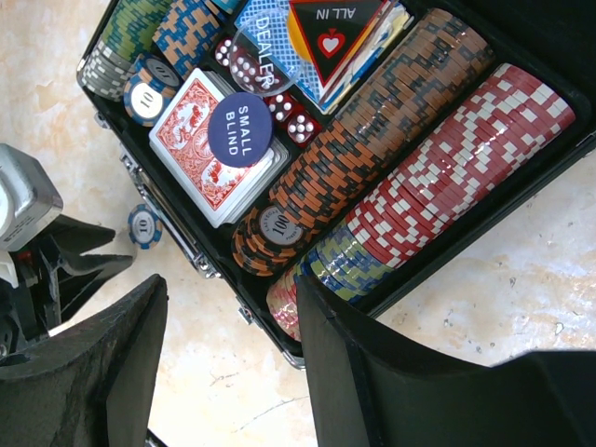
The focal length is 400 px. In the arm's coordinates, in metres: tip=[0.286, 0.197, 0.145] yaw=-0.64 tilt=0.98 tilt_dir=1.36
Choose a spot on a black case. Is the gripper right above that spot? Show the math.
Black case: at (547, 36)
Going straight down, the gripper lands at: (318, 261)
Error right in the picture ≈ 0.102 m
Error up in the picture ≈ 0.101 m
Picture right, in the arm's axes = (cos(yaw), sin(yaw)) = (cos(-0.64), sin(-0.64)) = (0.802, -0.597)
Picture up, in the arm's axes = (-sin(yaw), cos(yaw)) = (0.597, 0.802)
Move = error right · picture right + error up · picture up = 0.102 · (0.802, -0.597) + 0.101 · (0.597, 0.802) = (0.142, 0.020) m
Goal = tip + move = (0.286, 0.197) + (0.142, 0.020) = (0.428, 0.217) m
Distance to move = √(0.142² + 0.020²) = 0.143 m
Lined up (within 0.02 m)? 0.143 ≥ 0.02, so no
